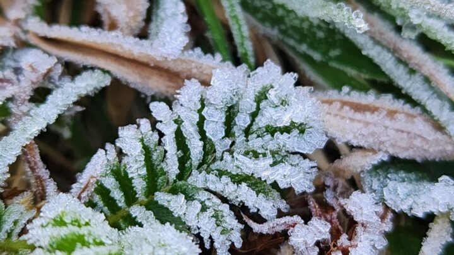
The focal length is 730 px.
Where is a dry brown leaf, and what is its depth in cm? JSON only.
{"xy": [124, 57], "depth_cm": 11.6}
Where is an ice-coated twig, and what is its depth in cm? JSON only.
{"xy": [38, 174], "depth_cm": 10.7}
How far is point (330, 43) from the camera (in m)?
0.12
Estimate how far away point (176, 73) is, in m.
0.12
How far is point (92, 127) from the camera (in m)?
0.12
